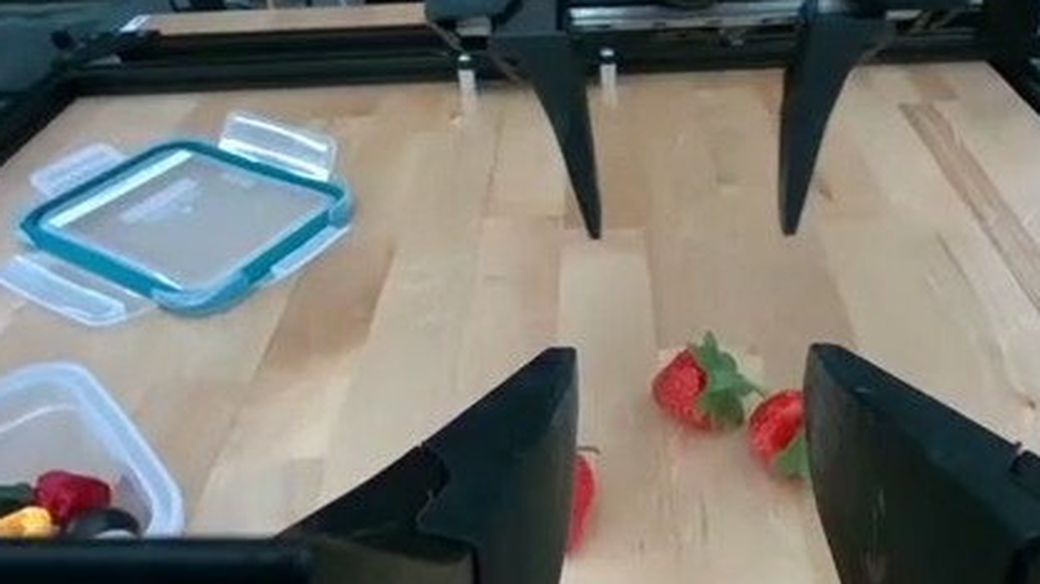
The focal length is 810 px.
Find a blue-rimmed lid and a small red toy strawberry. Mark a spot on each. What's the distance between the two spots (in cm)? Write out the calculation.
Blue-rimmed lid: pixel (193, 223), depth ≈ 46.5 cm
Small red toy strawberry: pixel (774, 428), depth ≈ 30.9 cm
Difference across the image ≈ 31.6 cm
Depth difference = 46.5 - 30.9 = 15.6 cm
Total distance = √(difference across the image² + depth difference²) = √(31.6² + 15.6²) = 35.2 cm
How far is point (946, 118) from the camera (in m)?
0.558
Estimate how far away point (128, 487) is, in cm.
30.0
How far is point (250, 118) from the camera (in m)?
0.527
